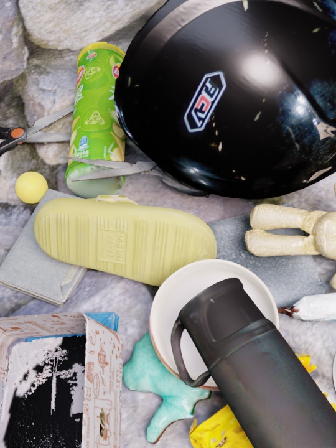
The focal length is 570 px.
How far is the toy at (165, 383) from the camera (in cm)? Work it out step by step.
Edges: (129, 359), (192, 417)
Real span ≈ 8.0 cm
Span in pixels = √((192 - 129)² + (417 - 359)²) = 86 px
Depth = focal length · real span / span in pixels = 570 · 8.0 / 86 = 53.0 cm
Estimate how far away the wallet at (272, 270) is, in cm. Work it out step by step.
Edges: (219, 220), (312, 294)
Real span ≈ 12.3 cm
Span in pixels = √((312 - 219)² + (294 - 220)²) = 119 px
Depth = focal length · real span / span in pixels = 570 · 12.3 / 119 = 58.9 cm
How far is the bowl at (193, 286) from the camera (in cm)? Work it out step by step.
Edges: (155, 352), (265, 284)
Real span ≈ 11.8 cm
Span in pixels = √((265 - 155)² + (352 - 284)²) = 129 px
Depth = focal length · real span / span in pixels = 570 · 11.8 / 129 = 52.1 cm
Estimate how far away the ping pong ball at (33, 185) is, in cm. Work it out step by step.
Edges: (14, 187), (48, 187)
Real span ≈ 4.2 cm
Span in pixels = 48 - 14 = 34 px
Depth = focal length · real span / span in pixels = 570 · 4.2 / 34 = 70.4 cm
